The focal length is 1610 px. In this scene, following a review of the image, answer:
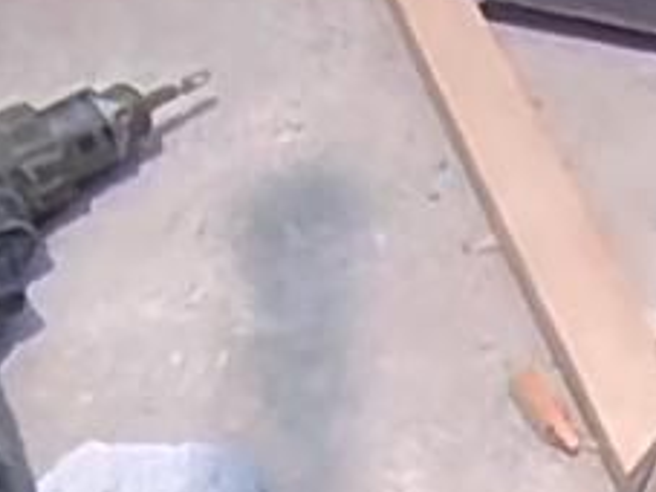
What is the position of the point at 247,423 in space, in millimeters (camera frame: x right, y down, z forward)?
(-30, 67, 615)

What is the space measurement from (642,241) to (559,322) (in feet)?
0.199

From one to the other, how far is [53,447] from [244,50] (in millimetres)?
231

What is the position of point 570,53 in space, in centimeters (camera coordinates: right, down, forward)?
(11.1, -8.9, 73.4)

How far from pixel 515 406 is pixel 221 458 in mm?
111

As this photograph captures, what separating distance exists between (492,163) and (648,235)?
2.89 inches

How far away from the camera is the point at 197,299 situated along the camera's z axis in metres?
0.658

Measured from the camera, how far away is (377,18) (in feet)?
2.502

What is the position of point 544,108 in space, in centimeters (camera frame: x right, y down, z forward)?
(9.5, -6.1, 70.5)

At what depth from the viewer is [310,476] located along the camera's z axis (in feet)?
1.945

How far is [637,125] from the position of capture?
0.706m

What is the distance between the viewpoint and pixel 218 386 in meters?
0.627

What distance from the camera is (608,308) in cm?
60.9

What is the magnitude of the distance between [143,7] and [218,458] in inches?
11.79

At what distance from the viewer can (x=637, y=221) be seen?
2.160 ft

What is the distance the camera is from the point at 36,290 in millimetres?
671

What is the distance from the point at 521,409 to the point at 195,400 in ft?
0.409

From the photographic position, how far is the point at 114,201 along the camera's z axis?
0.697 m
